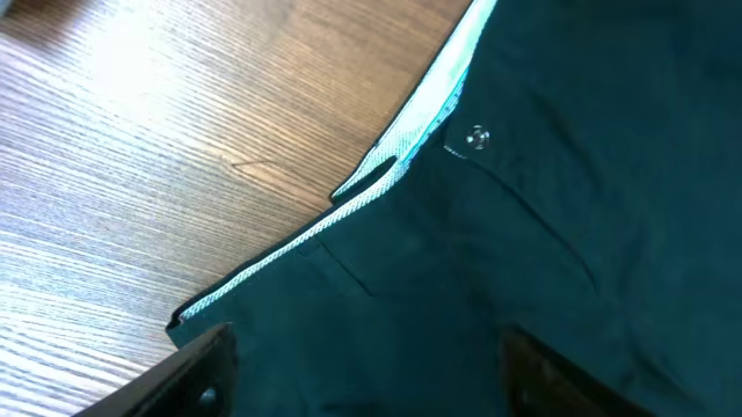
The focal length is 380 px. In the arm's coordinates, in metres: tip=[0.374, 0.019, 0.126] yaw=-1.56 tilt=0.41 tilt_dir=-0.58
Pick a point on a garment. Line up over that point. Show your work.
Garment: pixel (550, 221)
Going straight down, the gripper lands at: (317, 241)
Error right in the image ≈ 0.164 m
Error up in the image ≈ 0.006 m
Image right, in the arm's axes = (cos(yaw), sin(yaw)) = (cos(-1.56), sin(-1.56)) = (0.011, -1.000)
Image up, in the arm's axes = (-sin(yaw), cos(yaw)) = (1.000, 0.011)
Move = error right × image right + error up × image up = 0.164 × (0.011, -1.000) + 0.006 × (1.000, 0.011) = (0.008, -0.164) m
Target = tip + move = (0.374, 0.019) + (0.008, -0.164) = (0.382, -0.145) m
Distance to move = √(0.008² + (-0.164)²) = 0.164 m
Lined up before moving (within 0.02 m)? 0.164 ≥ 0.02, so no
